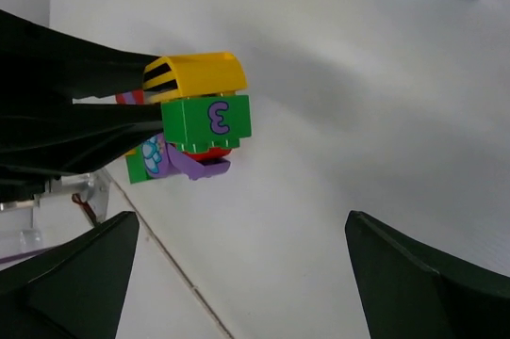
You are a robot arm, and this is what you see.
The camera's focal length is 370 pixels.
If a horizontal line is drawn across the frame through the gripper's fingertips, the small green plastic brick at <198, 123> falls above it.
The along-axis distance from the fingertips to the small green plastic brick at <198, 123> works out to 0.036 metres.
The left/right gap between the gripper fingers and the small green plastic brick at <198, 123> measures 0.018 metres left.
